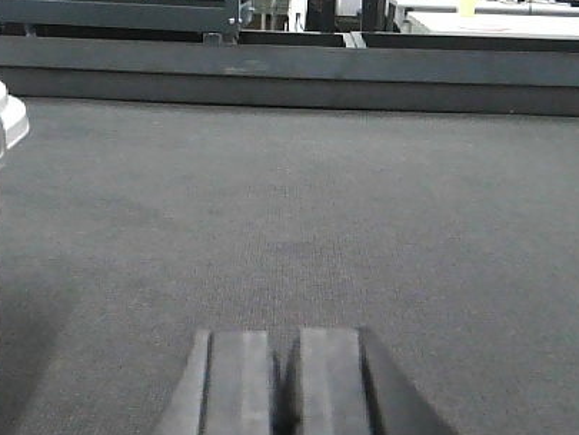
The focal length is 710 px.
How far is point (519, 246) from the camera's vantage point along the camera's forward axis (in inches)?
22.59

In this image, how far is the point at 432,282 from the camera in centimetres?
51.1

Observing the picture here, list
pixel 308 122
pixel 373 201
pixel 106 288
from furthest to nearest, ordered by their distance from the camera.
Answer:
pixel 308 122 → pixel 373 201 → pixel 106 288

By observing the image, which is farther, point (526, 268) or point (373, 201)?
point (373, 201)

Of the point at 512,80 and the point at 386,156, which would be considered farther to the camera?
the point at 512,80

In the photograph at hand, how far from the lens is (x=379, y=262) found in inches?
21.13

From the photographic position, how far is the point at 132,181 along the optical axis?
2.236ft

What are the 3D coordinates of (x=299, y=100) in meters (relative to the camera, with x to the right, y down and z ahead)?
(0.014, -0.160, 0.970)

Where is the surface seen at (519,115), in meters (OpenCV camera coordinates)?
(0.312, -0.139, 0.971)

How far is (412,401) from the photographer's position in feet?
0.311

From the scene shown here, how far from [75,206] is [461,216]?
0.336 meters

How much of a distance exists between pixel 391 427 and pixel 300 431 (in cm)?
1.1

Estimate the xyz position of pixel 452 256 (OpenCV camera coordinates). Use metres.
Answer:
(0.124, 0.030, 0.550)

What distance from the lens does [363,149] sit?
80.1 cm

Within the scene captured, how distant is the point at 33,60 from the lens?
939 mm

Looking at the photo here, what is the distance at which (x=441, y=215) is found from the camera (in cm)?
62.8

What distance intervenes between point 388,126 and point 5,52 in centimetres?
51.3

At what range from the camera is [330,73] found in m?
0.947

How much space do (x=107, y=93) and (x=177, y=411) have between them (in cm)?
92.4

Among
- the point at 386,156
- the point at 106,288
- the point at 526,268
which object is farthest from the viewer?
the point at 386,156

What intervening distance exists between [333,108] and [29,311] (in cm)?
60.7

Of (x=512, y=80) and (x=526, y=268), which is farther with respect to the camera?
(x=512, y=80)

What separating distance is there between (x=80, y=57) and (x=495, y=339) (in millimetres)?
700
